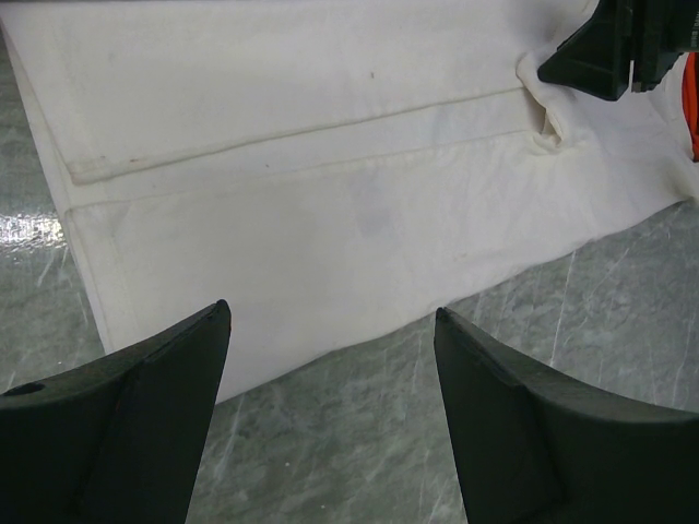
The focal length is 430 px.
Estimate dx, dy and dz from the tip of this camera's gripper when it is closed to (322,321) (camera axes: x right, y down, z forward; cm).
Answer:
(-1.2, 2.3, 15.6)

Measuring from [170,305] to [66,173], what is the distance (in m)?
0.097

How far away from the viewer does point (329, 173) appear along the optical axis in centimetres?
31.6

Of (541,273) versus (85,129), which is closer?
(85,129)

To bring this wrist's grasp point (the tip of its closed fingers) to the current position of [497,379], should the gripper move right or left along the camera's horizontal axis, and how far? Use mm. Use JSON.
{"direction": "right", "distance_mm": 36}

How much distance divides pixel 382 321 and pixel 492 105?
0.741 ft

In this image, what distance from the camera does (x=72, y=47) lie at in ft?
0.821

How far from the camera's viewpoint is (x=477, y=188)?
0.375 meters

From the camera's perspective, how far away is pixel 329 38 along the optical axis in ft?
1.059

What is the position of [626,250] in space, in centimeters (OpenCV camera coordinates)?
(31.1, -1.6, 47.3)

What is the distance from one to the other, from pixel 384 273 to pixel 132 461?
0.847 ft

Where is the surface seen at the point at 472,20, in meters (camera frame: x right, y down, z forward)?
(0.112, -0.221, 0.383)

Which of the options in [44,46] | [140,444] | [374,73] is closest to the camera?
[140,444]

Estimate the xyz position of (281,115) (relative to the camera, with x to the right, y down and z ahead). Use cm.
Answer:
(-4.7, -10.6, 30.3)

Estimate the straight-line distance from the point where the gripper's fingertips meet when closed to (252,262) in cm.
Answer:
15.2

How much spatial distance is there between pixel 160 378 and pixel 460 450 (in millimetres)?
80

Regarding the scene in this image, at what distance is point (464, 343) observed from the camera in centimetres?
11.2

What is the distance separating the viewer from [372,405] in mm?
328

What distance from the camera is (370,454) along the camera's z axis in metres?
0.326

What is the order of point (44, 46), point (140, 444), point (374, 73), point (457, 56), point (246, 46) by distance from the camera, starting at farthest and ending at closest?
point (457, 56), point (374, 73), point (246, 46), point (44, 46), point (140, 444)

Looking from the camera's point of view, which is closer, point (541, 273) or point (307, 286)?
point (307, 286)

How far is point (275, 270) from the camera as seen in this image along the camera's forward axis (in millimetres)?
295

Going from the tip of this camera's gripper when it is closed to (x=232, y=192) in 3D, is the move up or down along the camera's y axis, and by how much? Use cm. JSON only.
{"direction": "up", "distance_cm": 6.6}

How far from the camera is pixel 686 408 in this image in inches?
20.19

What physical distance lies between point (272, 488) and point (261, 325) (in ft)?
0.372

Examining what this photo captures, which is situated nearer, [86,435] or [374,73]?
[86,435]

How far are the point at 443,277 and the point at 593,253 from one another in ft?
0.673
